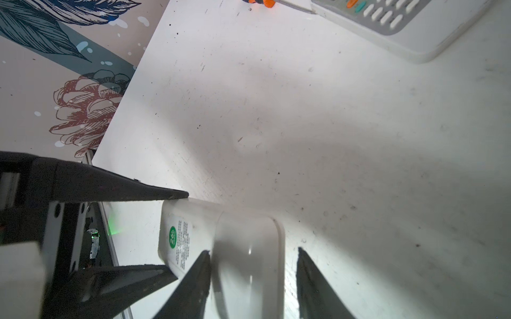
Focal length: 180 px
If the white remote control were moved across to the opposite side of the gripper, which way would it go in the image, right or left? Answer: Left
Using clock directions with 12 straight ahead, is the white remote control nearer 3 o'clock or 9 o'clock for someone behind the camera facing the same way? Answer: 3 o'clock
